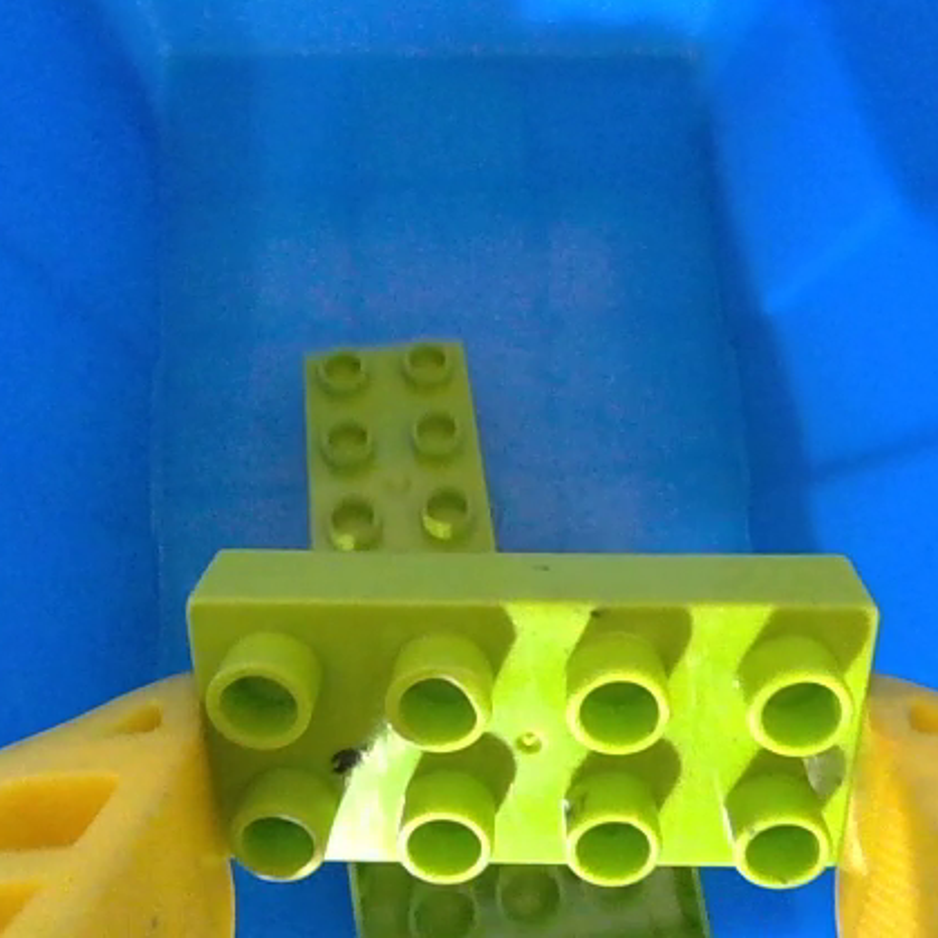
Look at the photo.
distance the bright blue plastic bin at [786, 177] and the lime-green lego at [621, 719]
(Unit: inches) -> approx. 5.1 inches
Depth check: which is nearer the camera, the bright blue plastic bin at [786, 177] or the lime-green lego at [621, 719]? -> the lime-green lego
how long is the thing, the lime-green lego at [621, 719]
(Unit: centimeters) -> approx. 5.9 centimeters
